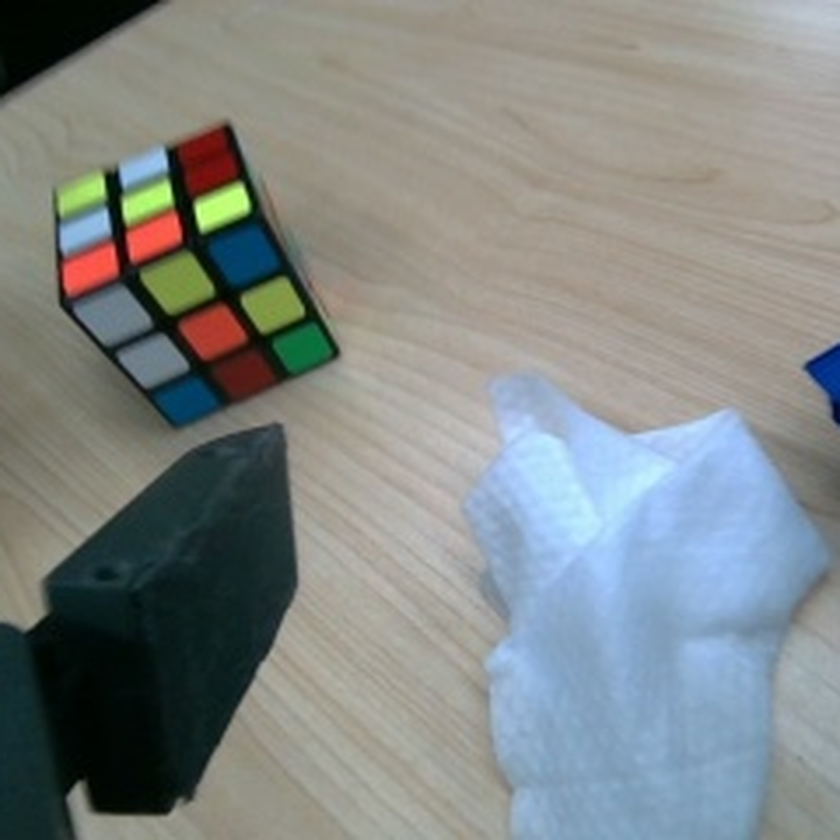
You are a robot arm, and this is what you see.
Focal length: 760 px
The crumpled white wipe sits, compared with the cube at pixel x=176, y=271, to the right in the photo.
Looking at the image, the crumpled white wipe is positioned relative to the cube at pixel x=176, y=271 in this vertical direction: down.
